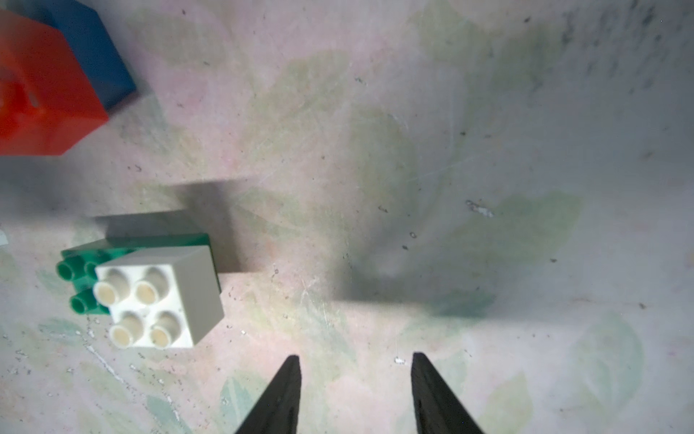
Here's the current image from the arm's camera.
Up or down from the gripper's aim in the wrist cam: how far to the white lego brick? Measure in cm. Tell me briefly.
Just 3.2 centimetres up.

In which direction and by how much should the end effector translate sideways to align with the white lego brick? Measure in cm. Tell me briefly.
6.6 centimetres left to line up with the white lego brick.

